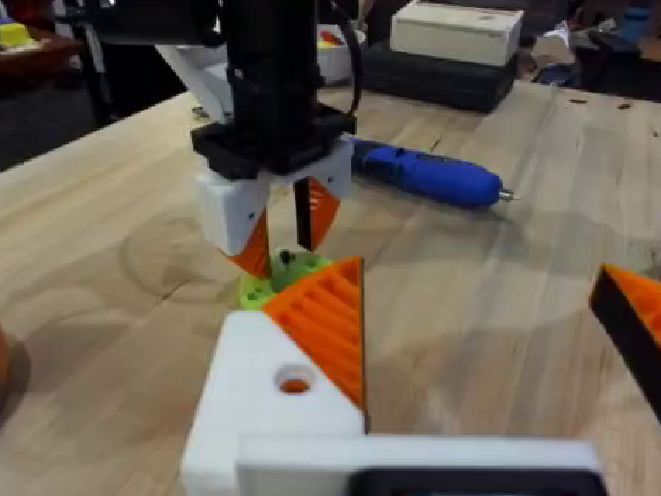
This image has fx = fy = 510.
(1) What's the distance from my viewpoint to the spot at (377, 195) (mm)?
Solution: Estimated at 572 mm.
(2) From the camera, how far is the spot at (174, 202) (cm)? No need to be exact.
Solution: About 56 cm from the camera.
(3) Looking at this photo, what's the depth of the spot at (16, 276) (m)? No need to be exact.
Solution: The camera is 0.46 m from the spot at (16, 276).
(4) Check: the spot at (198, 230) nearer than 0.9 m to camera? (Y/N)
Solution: Y
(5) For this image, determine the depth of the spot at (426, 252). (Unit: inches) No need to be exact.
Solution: 19 in from the camera.
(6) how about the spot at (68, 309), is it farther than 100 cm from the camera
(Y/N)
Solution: N
